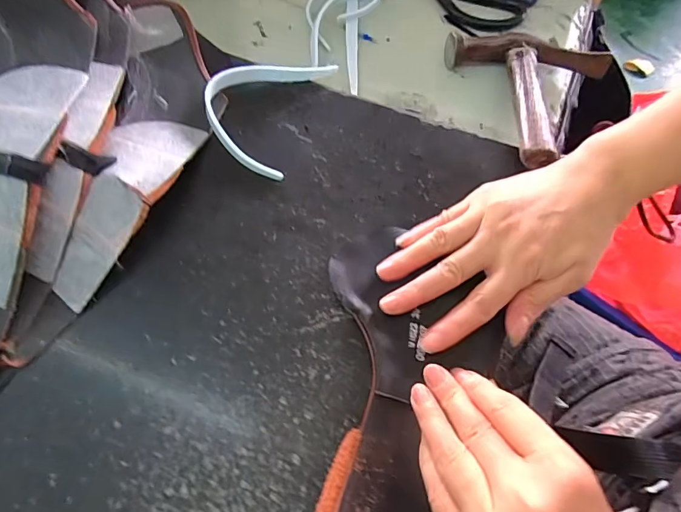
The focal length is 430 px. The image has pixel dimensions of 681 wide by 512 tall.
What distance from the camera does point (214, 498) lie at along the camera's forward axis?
228mm

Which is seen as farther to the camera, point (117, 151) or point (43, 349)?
point (117, 151)

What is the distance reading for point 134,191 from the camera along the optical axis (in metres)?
0.275

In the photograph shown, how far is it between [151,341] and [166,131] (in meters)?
0.155

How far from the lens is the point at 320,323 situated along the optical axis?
0.270 metres

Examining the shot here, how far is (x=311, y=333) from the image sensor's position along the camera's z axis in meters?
0.268

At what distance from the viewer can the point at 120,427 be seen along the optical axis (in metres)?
0.242

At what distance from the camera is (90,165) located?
270 millimetres

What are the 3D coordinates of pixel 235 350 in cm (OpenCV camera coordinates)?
(-6.3, 5.7, 26.2)

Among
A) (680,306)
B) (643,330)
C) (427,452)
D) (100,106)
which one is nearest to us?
(427,452)

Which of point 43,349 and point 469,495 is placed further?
point 43,349

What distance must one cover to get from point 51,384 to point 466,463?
9.15 inches

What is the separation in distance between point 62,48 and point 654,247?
23.75 inches

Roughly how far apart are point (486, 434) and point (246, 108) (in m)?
0.288

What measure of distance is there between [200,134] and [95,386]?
188 mm

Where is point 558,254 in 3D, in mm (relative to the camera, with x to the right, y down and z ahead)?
(129, -1, 258)

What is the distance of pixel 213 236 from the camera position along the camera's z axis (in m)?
0.297

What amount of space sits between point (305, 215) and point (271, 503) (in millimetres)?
176

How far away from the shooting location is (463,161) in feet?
1.072

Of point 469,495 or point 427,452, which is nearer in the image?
point 469,495

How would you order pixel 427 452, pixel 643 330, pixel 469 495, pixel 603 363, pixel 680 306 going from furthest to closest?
pixel 643 330, pixel 680 306, pixel 603 363, pixel 427 452, pixel 469 495

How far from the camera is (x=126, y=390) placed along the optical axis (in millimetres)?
251

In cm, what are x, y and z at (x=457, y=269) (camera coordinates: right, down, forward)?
(7.2, 0.8, 26.5)
